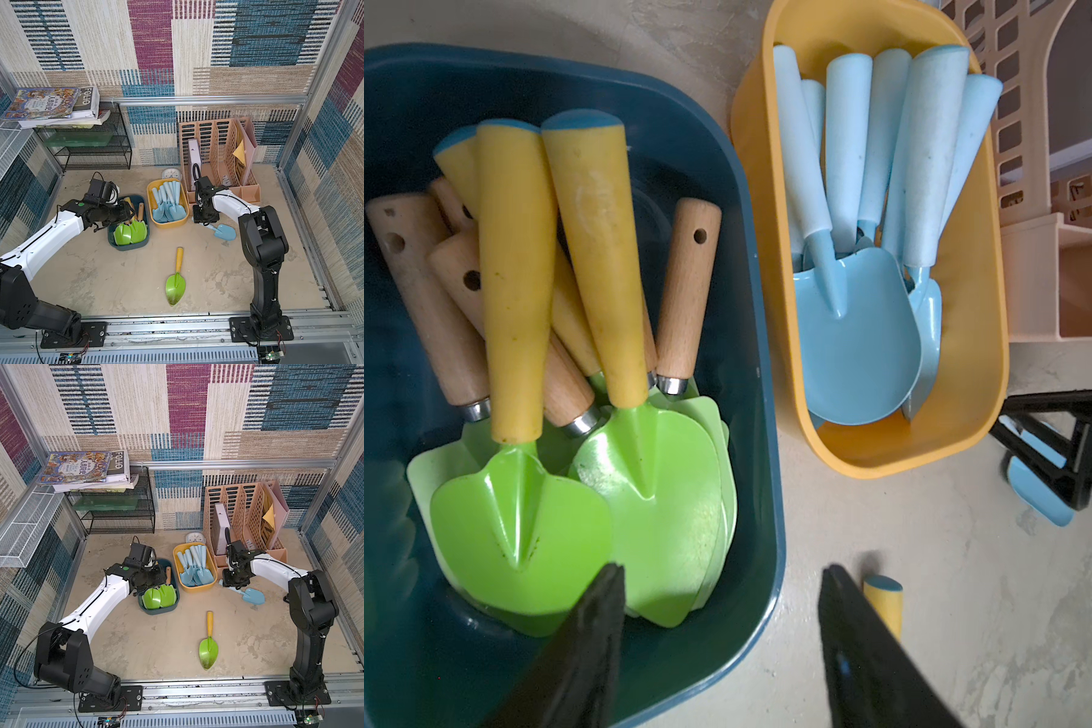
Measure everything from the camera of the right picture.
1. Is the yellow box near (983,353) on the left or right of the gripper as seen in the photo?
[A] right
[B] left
[A] right
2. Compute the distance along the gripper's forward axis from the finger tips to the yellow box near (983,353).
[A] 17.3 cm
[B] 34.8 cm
[A] 17.3 cm
